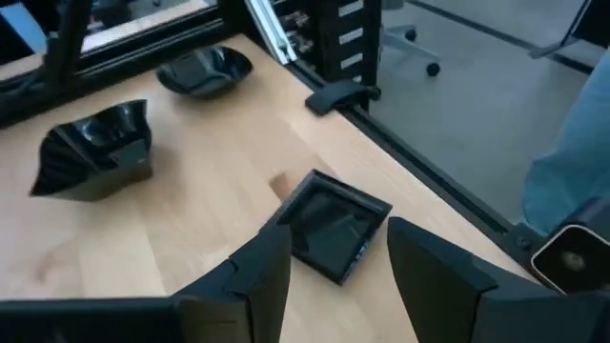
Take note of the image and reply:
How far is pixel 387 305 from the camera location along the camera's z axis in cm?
17.0

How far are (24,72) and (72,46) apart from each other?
10.3 centimetres

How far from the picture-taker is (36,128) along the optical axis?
0.33 metres

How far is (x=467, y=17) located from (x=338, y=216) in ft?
6.63

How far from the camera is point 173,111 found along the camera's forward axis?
0.31m

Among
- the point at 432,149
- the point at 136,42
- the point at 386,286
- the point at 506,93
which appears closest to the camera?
the point at 386,286

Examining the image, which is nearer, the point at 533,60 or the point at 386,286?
the point at 386,286

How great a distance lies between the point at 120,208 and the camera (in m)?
0.24

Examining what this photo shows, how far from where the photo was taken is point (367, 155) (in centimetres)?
24.3

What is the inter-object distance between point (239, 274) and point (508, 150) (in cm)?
129.9

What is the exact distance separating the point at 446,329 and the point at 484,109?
142.7 cm

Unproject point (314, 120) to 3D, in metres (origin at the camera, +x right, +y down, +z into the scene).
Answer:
(0.006, -0.049, 0.277)

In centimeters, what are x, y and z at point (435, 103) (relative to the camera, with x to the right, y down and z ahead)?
(55.2, -30.9, 132.9)

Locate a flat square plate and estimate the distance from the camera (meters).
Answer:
[332,226], 0.196 meters

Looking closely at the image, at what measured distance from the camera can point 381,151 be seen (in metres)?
0.24

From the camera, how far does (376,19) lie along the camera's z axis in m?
0.50

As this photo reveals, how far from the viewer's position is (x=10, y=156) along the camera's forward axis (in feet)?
0.98
